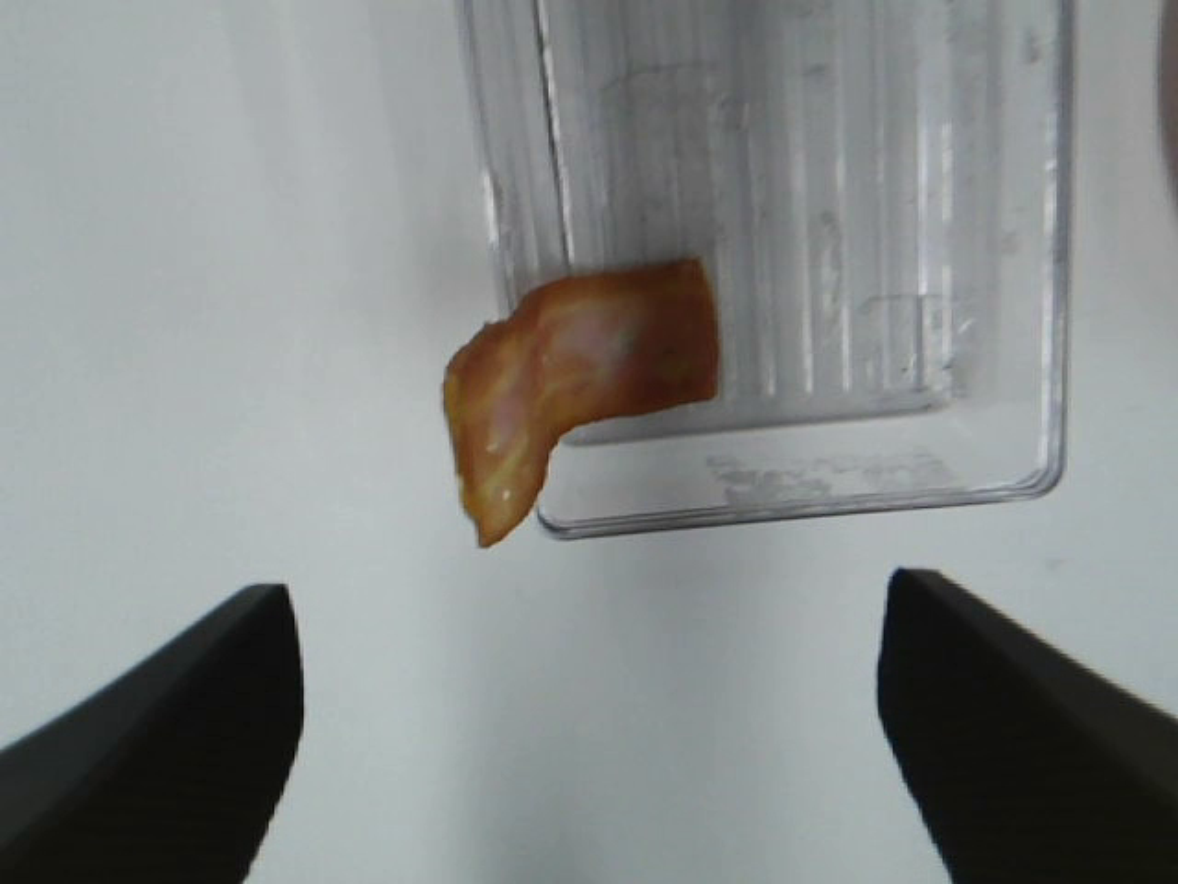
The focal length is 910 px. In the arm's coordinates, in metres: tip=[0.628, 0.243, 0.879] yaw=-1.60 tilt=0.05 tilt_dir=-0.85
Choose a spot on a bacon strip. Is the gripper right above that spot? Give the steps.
Bacon strip: at (602, 345)
Going straight down, the gripper lands at: (560, 357)
Gap right in the picture ≈ 0.012 m
Gap up in the picture ≈ 0.001 m
Picture right, in the arm's axes = (cos(yaw), sin(yaw)) = (cos(-1.60), sin(-1.60)) = (-0.029, -1.000)
Picture up, in the arm's axes = (-sin(yaw), cos(yaw)) = (1.000, -0.029)
Move = gap right × picture right + gap up × picture up = 0.012 × (-0.029, -1.000) + 0.001 × (1.000, -0.029) = (0.001, -0.012) m
Target = tip + move = (0.628, 0.243) + (0.001, -0.012) = (0.629, 0.231) m
Distance to move = √(0.001² + (-0.012)²) = 0.012 m
Lined up (within 0.02 m)? 0.012 < 0.02, so yes
